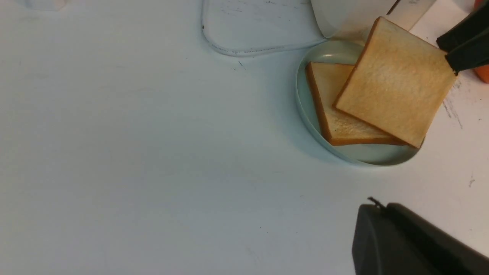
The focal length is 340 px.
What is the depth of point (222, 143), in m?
0.38
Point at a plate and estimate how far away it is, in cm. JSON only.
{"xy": [333, 52], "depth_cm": 47.5}
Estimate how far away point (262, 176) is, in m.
0.37
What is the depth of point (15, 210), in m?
0.29
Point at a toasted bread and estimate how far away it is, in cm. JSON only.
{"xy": [401, 79], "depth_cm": 41.1}
